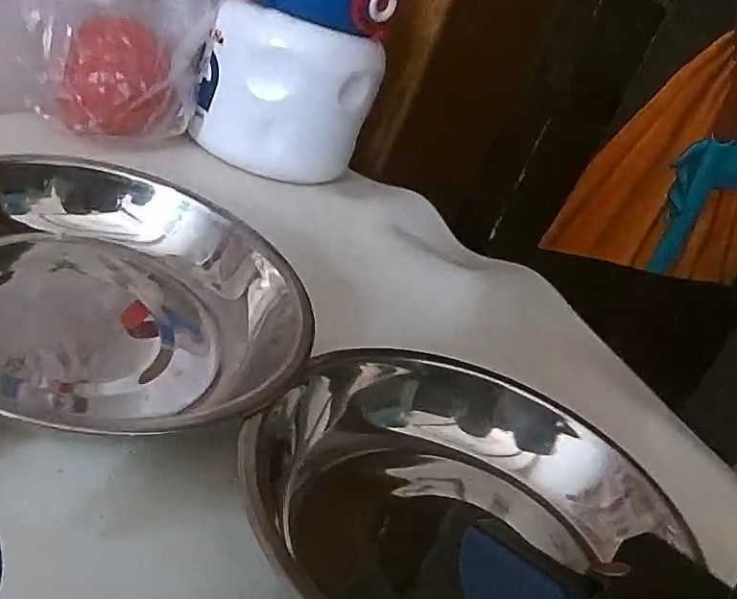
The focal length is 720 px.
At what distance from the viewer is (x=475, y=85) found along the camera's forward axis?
56.1 cm

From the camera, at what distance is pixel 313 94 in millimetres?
401

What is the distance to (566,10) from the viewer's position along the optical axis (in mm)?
615

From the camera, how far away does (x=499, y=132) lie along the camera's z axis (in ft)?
2.15

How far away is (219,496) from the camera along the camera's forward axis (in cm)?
21.0

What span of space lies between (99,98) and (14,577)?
275mm

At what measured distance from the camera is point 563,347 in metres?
0.40

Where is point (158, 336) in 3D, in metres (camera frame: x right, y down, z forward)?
(-0.074, 0.013, 0.248)

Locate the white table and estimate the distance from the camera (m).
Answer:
(127, 559), 0.177 m

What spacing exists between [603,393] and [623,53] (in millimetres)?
454

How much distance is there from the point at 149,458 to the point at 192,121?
0.26 m

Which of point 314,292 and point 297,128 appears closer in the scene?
point 314,292

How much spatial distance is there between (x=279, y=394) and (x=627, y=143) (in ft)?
2.24

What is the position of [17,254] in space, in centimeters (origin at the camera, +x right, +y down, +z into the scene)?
(-12.9, -1.8, 24.4)

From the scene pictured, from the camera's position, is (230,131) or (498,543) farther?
(230,131)

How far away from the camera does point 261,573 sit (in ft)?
0.64

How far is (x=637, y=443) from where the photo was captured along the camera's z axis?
35.0cm

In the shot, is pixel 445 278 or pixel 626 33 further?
pixel 626 33
